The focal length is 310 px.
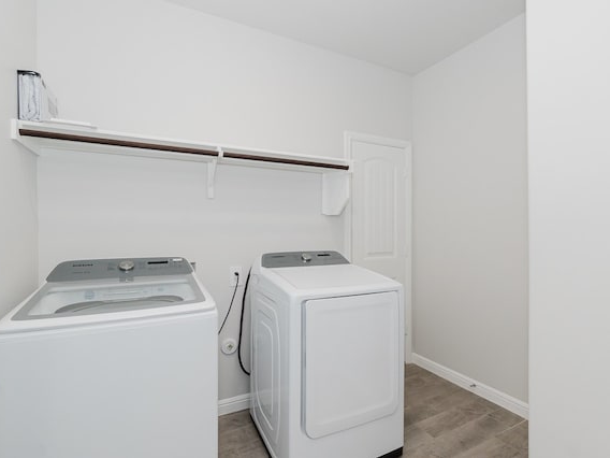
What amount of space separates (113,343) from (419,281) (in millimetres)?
2570

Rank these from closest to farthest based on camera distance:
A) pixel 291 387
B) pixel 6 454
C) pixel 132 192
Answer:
pixel 6 454
pixel 291 387
pixel 132 192

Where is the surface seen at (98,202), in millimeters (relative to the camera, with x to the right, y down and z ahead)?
(-1204, -153, 1797)

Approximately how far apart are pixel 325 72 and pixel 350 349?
82.5 inches

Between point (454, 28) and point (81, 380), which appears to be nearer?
point (81, 380)

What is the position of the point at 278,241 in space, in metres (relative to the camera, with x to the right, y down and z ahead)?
(-0.20, 0.09, 2.33)

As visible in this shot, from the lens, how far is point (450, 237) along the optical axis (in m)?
2.66

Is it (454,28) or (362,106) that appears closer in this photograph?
(454,28)

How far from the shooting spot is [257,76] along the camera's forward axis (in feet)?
7.39

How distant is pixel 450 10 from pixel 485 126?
0.83 metres

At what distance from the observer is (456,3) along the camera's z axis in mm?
2033

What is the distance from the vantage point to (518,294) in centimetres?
219

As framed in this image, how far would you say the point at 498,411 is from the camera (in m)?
2.21

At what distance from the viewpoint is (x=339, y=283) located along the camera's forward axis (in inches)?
66.0

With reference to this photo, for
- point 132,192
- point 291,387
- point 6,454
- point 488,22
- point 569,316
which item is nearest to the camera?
point 6,454

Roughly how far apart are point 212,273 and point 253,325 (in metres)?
0.45

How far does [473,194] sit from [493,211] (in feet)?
0.69

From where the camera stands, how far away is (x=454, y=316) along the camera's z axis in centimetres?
263

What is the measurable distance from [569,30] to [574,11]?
6 centimetres

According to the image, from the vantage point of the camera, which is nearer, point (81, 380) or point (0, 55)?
point (81, 380)

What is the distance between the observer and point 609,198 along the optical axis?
1114 millimetres

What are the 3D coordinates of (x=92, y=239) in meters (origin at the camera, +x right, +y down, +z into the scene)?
(-1.22, 0.06, 1.78)

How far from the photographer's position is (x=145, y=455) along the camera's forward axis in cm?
107
